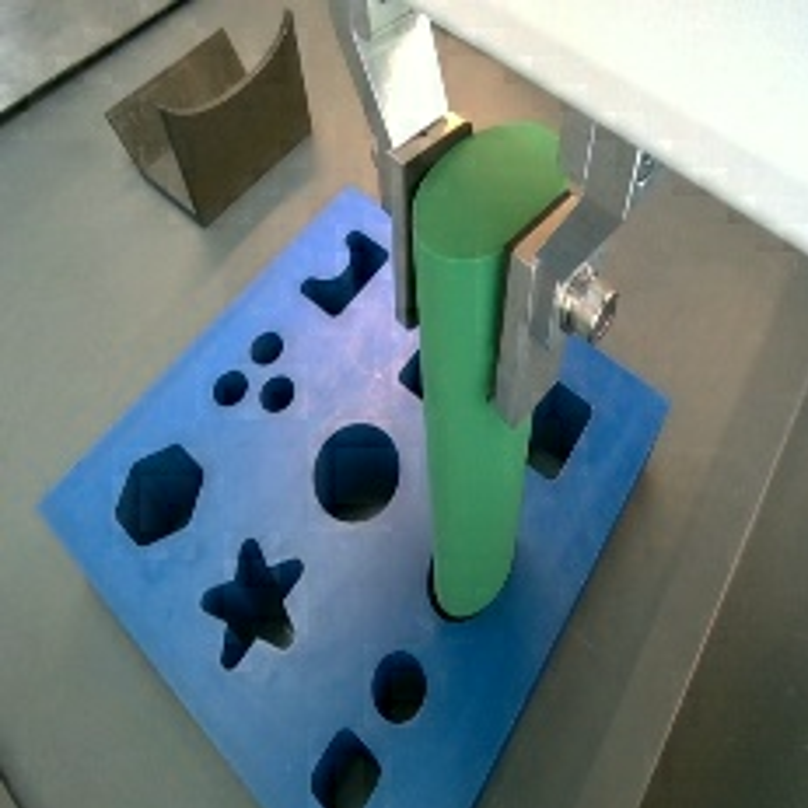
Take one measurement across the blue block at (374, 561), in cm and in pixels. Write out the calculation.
True span ≈ 22.7 cm
Opposite edges: (139, 404), (537, 670)
Span in the image = sqrt((537 - 139)^2 + (670 - 404)^2) = 479 px
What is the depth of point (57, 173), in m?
0.456
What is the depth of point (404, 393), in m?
0.289
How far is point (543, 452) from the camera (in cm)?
32.8
